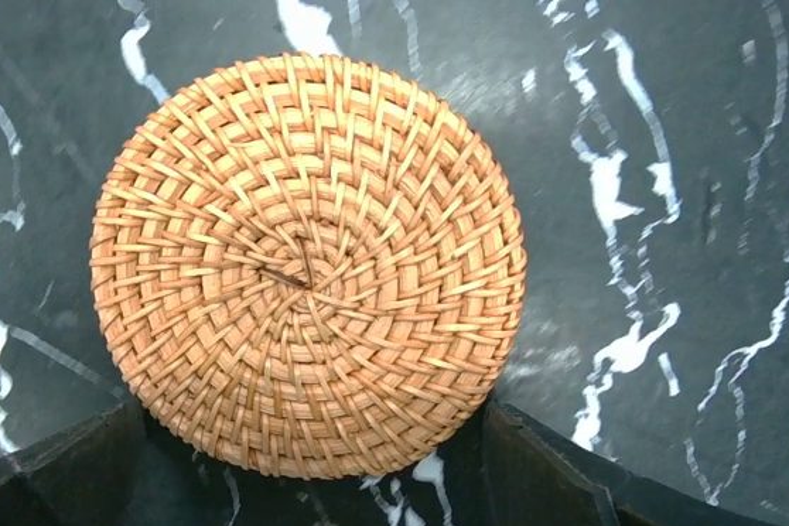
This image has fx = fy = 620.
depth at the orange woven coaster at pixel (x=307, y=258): 13.2 cm
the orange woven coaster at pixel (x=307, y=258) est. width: 9.3 cm
